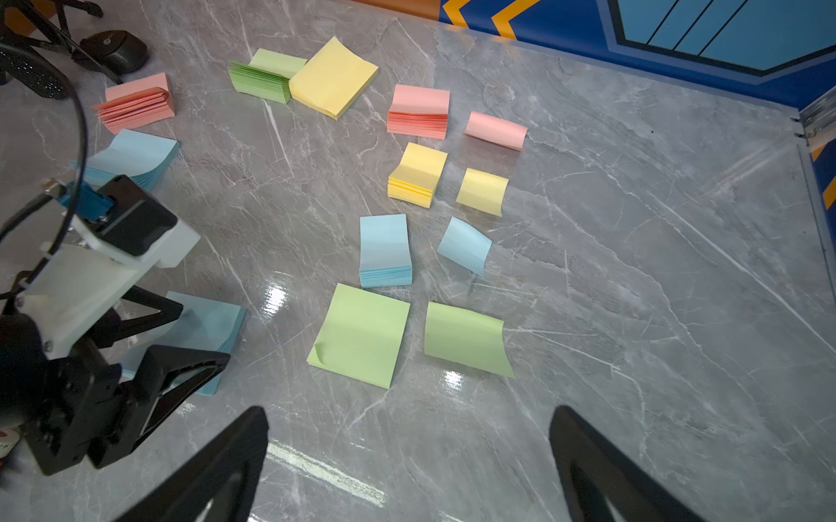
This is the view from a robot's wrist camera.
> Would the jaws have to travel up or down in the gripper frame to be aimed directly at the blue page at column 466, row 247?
Down.
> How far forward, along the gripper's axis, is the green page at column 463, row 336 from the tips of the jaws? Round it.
0.16 m.
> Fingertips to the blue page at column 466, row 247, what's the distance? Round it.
0.24 m.
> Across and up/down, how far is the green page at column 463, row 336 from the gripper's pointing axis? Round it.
0.05 m right; 0.11 m down.
